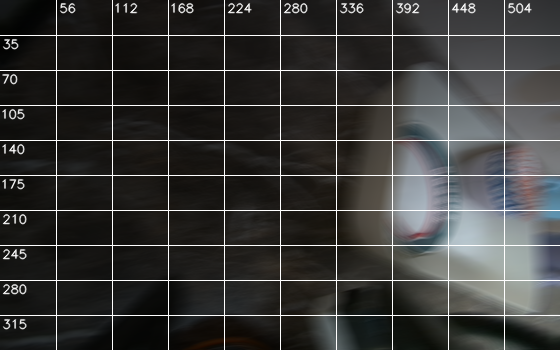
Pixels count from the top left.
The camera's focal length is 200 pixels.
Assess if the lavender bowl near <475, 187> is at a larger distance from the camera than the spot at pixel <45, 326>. Yes
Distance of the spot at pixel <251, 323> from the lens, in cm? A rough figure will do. 21
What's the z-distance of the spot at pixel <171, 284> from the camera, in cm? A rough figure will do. 9
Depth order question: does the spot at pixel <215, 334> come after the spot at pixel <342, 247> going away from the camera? No
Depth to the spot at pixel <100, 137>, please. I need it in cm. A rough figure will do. 18
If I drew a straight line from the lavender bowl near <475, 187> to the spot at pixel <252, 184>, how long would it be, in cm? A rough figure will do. 40
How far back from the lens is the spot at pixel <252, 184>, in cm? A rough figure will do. 23
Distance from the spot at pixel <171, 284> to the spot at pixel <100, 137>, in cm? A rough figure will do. 16
